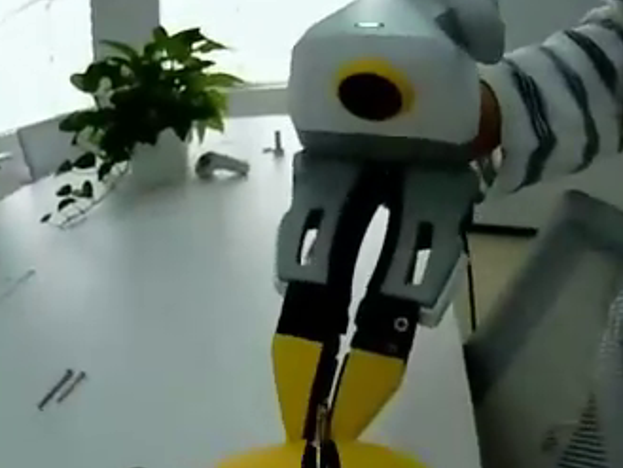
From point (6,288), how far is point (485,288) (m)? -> 1.741
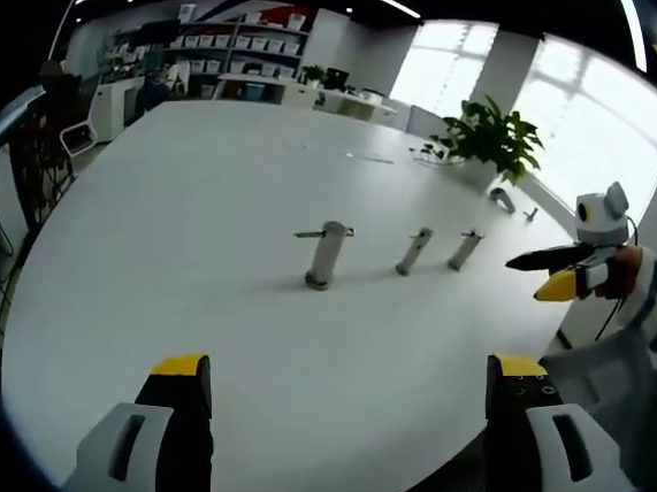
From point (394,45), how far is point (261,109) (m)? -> 4.609
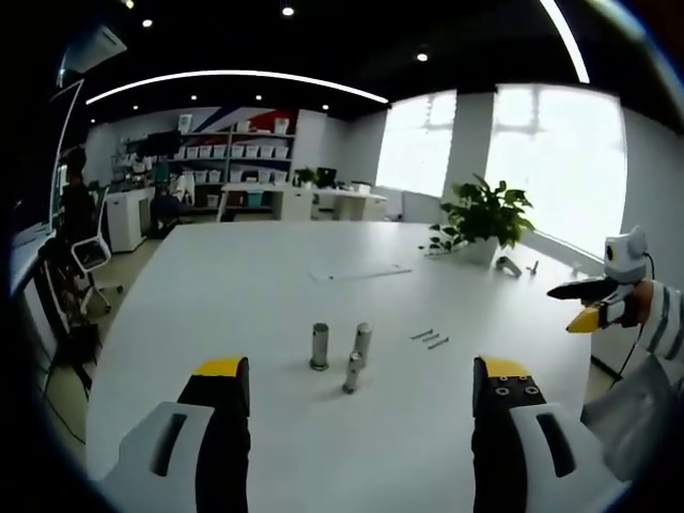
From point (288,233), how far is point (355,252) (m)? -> 0.282
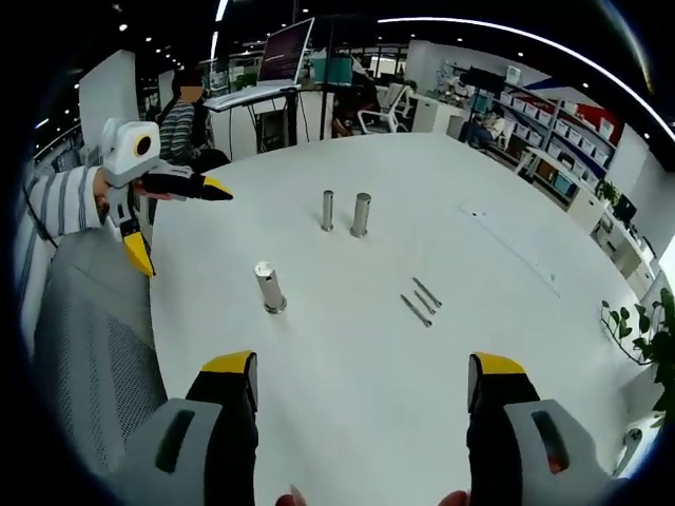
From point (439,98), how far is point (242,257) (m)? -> 5.309
